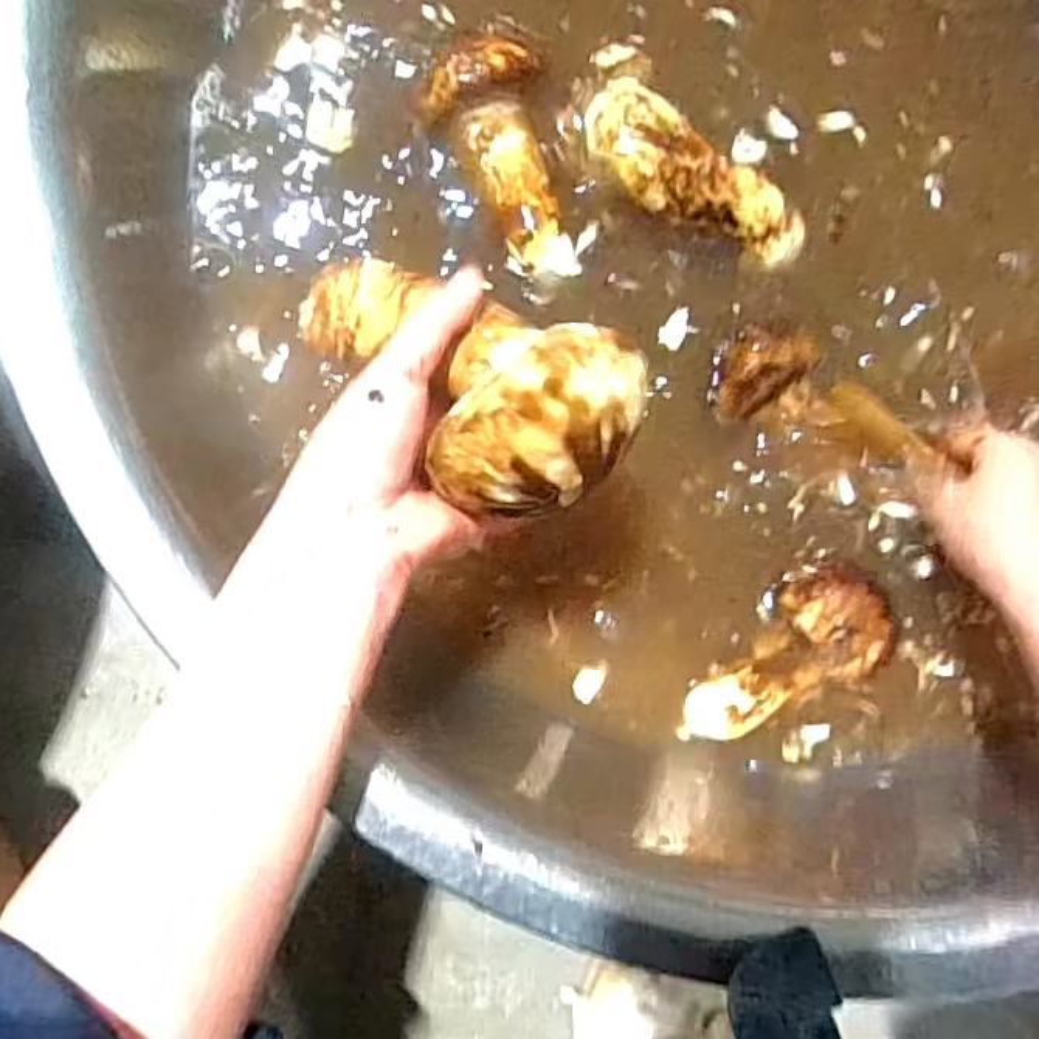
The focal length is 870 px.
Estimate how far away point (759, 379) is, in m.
0.46
